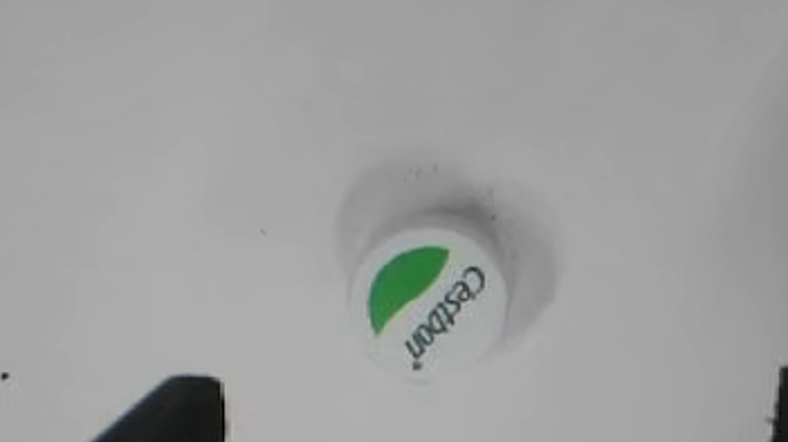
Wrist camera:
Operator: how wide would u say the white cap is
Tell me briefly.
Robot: 29 millimetres, roughly.
